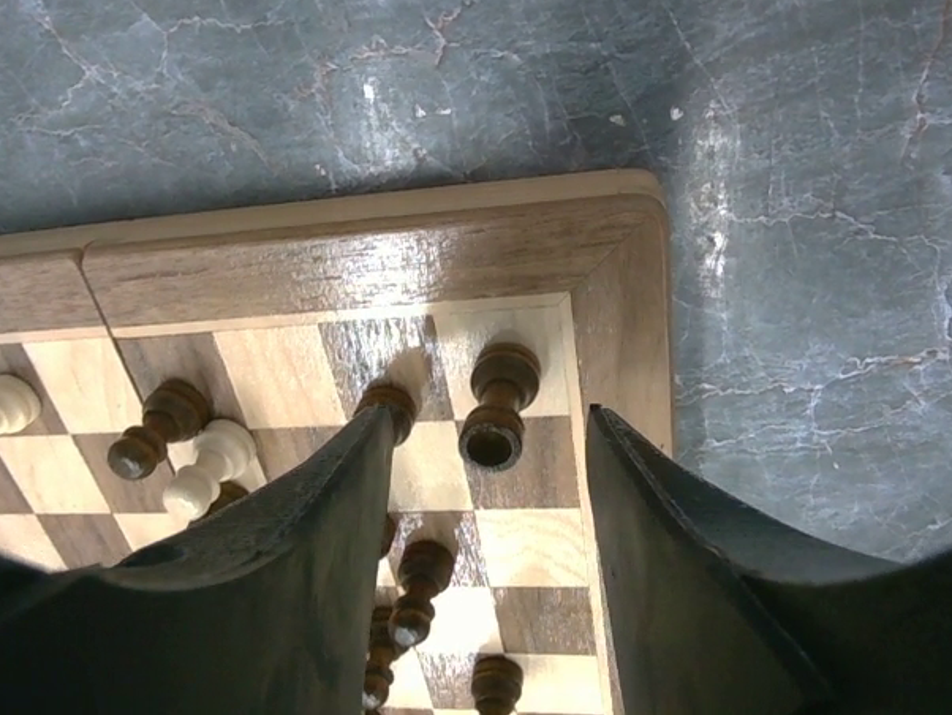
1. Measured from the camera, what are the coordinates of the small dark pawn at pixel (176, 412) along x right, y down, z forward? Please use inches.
-3.3, 0.7, 7.0
